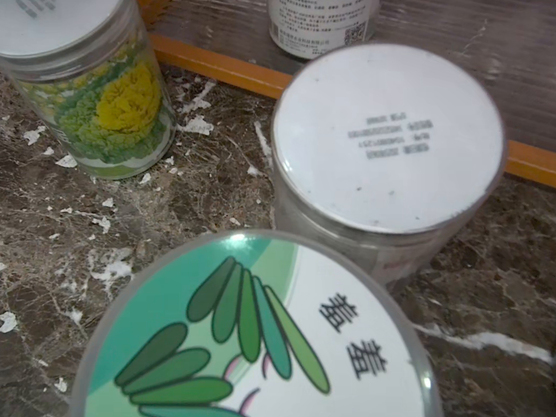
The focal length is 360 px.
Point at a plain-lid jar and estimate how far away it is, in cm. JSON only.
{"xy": [386, 125], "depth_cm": 13.7}
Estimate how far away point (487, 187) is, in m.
0.123
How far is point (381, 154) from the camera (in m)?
0.132
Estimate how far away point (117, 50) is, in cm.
19.5
